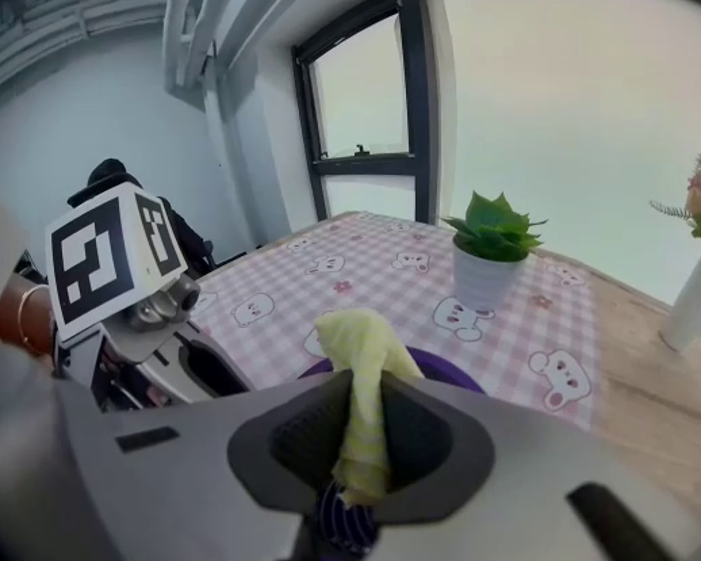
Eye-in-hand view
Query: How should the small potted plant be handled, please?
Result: Please hold it by its pot and keep it upright, taking care not to squeeze the leaves.
Query: distance from the spot at pixel x=367, y=122 to the folded yellow cloth at x=360, y=361 (mm)? Number only.
Result: 1269
Query: So which is further, the folded yellow cloth at x=360, y=361 or the spot at pixel x=432, y=393?
Result: folded yellow cloth at x=360, y=361
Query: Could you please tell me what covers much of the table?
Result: A pink and white checked tablecloth
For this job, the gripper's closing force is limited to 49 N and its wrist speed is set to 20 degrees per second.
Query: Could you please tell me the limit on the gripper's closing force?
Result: 49 N
Query: Depth to the spot at pixel x=291, y=155, please. Use mm. Number only.
Result: 1268
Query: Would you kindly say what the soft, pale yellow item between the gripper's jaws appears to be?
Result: A piece of cloth
